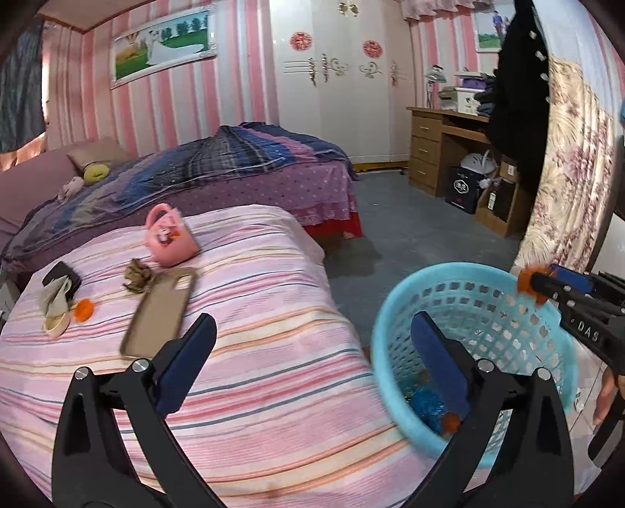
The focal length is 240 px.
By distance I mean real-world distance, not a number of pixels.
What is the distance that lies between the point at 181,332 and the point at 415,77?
3.06m

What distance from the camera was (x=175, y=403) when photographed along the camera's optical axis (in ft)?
0.21

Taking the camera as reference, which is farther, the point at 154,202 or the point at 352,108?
the point at 352,108

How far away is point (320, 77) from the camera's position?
182.1cm

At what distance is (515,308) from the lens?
0.770ft

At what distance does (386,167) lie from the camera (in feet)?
8.23

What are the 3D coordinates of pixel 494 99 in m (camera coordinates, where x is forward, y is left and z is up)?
(0.911, -1.097, 0.915)

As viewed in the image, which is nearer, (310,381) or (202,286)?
(310,381)

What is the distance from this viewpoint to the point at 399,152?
245.5cm

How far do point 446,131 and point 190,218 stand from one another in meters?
1.81

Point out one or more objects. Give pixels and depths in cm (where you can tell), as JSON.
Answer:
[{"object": "phone case", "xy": [160, 312], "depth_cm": 24.3}, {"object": "striped bed", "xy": [273, 352], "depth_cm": 20.4}, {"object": "brown crumpled wad", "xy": [136, 275], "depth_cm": 27.7}, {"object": "small orange scrap", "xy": [83, 309]}, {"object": "white wardrobe", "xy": [336, 97], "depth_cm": 196.9}, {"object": "pink toy bag", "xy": [169, 236], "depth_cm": 29.6}]

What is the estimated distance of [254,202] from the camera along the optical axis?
0.88 m

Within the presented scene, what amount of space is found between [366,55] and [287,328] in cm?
266.1

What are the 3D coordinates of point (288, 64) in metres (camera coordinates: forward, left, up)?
(1.684, 0.215, 1.700)

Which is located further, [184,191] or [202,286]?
[184,191]

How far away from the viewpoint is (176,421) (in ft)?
0.46

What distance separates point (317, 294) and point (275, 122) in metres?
2.64

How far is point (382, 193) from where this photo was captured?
189.5cm
